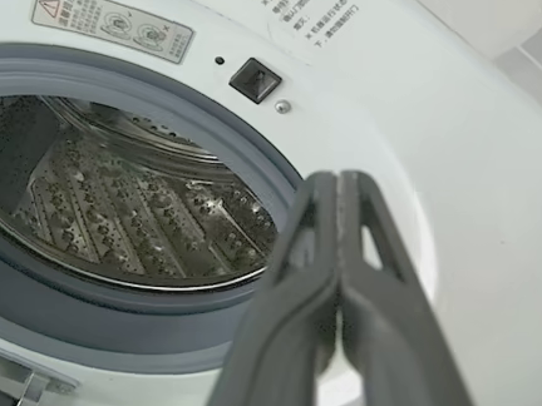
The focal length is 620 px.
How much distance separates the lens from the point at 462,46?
11.45 inches

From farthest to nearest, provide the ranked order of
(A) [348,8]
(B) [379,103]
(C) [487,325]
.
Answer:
(C) [487,325], (B) [379,103], (A) [348,8]

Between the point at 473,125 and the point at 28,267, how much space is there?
44.6cm

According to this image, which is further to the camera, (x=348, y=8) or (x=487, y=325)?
(x=487, y=325)

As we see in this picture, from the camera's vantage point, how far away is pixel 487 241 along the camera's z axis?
0.382 m

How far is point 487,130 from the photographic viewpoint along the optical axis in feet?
1.057

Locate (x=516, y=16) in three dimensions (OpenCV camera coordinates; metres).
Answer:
(0.162, -0.123, 0.389)

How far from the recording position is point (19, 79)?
1.186 feet

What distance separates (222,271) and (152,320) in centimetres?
8.6

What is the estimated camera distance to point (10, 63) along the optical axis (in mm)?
354

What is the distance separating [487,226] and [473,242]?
1.6 centimetres

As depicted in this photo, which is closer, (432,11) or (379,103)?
(432,11)

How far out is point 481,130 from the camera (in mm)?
323

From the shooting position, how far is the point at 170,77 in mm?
352

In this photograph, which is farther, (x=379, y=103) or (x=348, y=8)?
(x=379, y=103)

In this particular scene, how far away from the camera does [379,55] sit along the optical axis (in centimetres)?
29.8

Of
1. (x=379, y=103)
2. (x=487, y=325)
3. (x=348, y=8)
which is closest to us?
(x=348, y=8)

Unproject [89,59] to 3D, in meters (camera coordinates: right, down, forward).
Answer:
(-0.101, -0.081, 0.350)

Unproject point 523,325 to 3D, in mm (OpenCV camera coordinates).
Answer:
(183, 89, 442)

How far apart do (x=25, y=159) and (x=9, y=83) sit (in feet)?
1.070

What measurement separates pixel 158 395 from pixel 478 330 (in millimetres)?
319

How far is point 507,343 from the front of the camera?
0.460 meters

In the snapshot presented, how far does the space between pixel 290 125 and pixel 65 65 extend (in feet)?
0.426
